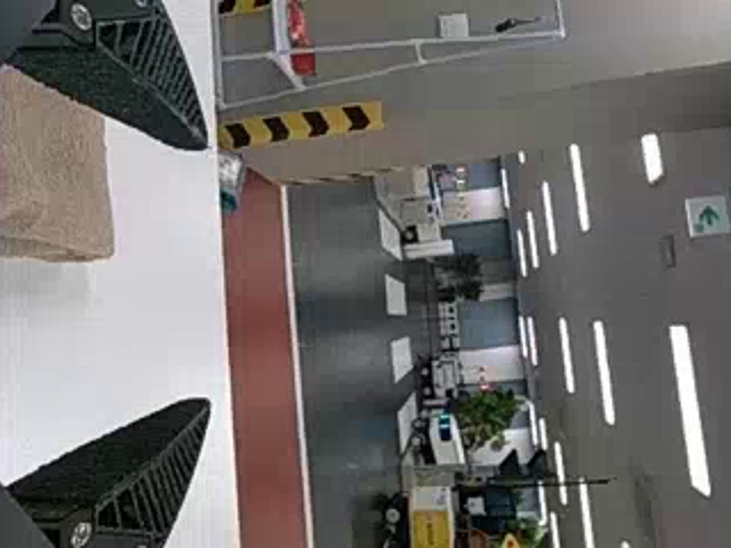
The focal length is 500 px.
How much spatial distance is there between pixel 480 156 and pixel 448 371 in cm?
724.3

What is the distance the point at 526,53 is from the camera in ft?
6.793

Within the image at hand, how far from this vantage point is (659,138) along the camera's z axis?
3656mm

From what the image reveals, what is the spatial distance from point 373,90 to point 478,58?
1.572 ft

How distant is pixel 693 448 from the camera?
3.550 m

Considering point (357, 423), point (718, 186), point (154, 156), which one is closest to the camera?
point (154, 156)

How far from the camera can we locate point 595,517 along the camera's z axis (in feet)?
23.850

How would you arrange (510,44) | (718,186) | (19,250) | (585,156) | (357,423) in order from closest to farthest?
(19,250) → (510,44) → (718,186) → (357,423) → (585,156)

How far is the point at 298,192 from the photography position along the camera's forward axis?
152.66 inches

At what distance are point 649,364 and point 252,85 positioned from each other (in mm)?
4173

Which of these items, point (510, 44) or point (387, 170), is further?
point (387, 170)

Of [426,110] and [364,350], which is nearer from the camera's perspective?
[426,110]

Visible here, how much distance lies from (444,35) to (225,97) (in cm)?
103.8

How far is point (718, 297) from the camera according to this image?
9.886ft

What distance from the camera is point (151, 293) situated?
0.484 metres

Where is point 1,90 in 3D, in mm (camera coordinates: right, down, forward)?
(-203, -103, 293)

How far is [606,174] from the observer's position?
5.154 metres

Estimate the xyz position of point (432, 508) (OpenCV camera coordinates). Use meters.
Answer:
(0.675, 2.319, 4.866)

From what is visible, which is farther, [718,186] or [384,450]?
[384,450]

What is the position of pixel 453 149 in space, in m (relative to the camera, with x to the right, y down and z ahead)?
(0.483, -0.678, 2.666)

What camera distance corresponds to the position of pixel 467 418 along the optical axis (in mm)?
8862

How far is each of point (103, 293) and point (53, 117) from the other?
0.154 m

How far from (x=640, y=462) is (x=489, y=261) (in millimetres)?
6618
